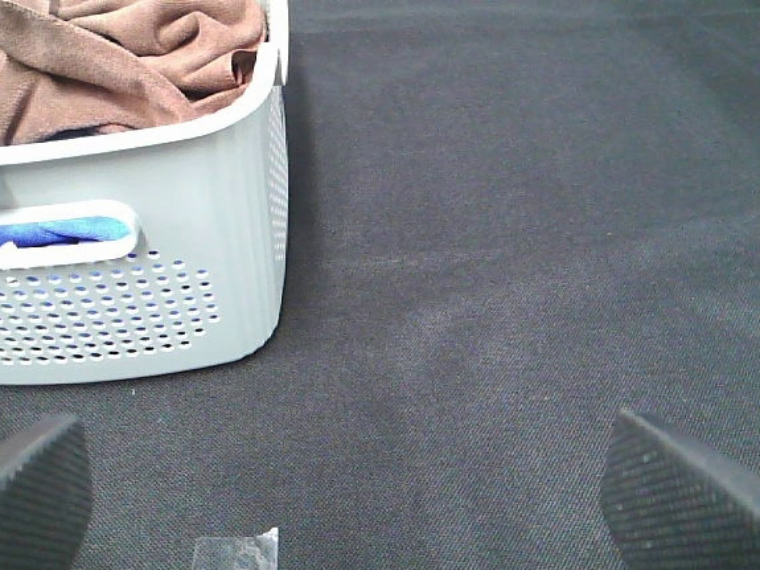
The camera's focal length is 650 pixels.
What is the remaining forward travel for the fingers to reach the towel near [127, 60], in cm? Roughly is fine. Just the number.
37
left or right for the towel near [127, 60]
left
